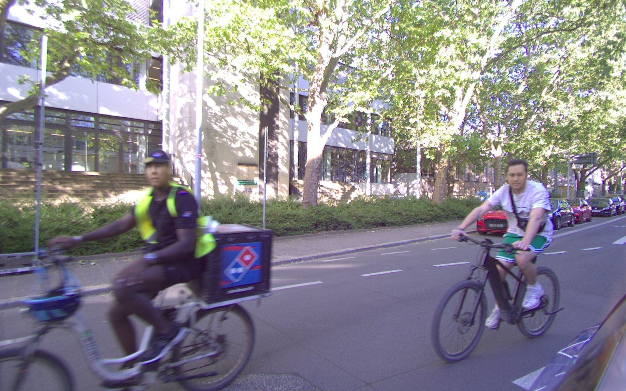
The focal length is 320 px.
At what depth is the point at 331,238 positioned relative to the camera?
10120 mm

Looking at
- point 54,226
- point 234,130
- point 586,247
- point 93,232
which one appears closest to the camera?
point 93,232

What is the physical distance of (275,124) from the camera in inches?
761

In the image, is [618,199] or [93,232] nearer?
[93,232]

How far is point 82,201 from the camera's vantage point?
1200 cm

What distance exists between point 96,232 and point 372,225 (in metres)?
11.3

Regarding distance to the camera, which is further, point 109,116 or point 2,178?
point 109,116

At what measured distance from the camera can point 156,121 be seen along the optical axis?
19.7 m

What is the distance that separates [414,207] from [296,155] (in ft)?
29.0

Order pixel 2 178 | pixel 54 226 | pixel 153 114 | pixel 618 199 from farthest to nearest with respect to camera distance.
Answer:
pixel 618 199
pixel 153 114
pixel 2 178
pixel 54 226

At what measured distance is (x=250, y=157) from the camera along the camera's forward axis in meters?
18.2

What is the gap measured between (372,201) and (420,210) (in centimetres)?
257

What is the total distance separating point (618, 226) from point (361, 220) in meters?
13.2

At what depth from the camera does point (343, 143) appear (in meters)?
29.8

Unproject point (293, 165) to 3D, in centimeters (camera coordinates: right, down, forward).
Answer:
(-99, -170, 2128)

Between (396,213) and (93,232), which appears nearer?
(93,232)

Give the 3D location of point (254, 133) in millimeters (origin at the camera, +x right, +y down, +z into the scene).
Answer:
(-3062, -3158, 18297)

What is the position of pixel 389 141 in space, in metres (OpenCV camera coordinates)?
(8.48, -5.14, 34.15)

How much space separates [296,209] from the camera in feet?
36.8

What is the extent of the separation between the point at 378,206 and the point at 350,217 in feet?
8.39

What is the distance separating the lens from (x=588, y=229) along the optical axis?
1442cm

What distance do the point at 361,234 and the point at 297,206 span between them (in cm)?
245

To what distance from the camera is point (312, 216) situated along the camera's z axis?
10.8m
